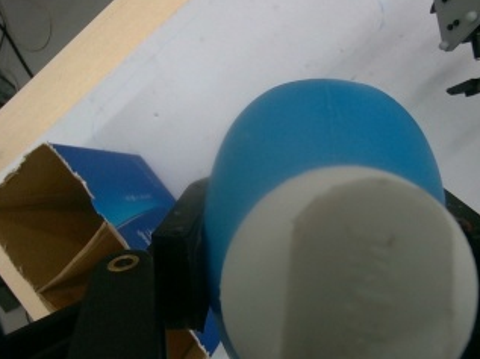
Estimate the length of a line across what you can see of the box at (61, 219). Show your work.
Physical span ≈ 17.9 cm
Edges: (11, 259), (140, 159)
Span in pixels = √((140 - 11)² + (259 - 159)²) = 163 px
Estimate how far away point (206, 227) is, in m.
0.08
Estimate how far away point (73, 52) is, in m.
0.48
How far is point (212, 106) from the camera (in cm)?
44.9
